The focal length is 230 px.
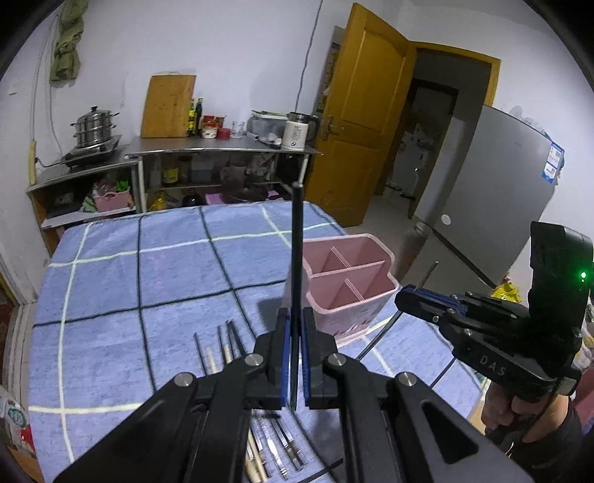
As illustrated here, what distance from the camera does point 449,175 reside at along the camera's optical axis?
2.27 metres

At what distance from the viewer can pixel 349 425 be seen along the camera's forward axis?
0.05 metres

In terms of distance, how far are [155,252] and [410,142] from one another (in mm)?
3917

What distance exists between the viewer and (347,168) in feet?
5.65

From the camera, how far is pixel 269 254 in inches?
19.01

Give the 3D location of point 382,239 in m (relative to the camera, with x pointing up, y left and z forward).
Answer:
(0.161, -0.899, 2.195)

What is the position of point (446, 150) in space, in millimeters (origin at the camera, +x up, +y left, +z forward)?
(1331, -1930, 2199)

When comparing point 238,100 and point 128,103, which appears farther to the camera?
point 238,100

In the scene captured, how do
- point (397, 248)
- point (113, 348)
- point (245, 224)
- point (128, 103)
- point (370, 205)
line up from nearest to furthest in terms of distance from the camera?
point (113, 348), point (245, 224), point (128, 103), point (397, 248), point (370, 205)

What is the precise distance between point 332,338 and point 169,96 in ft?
5.26

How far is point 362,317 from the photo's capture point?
31.4 cm

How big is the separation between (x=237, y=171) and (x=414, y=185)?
10.972ft

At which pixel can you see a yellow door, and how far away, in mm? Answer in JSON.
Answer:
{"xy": [356, 111], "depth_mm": 1394}

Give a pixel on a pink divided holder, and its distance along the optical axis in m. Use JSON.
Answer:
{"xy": [349, 282], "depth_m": 0.313}

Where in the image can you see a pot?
[94, 126]

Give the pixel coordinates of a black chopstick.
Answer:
[296, 242]

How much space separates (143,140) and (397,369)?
1.59 meters

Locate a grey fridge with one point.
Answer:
(493, 193)

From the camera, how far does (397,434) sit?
0.05m

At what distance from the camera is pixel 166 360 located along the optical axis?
0.25 metres

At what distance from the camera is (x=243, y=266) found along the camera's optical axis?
43.0cm
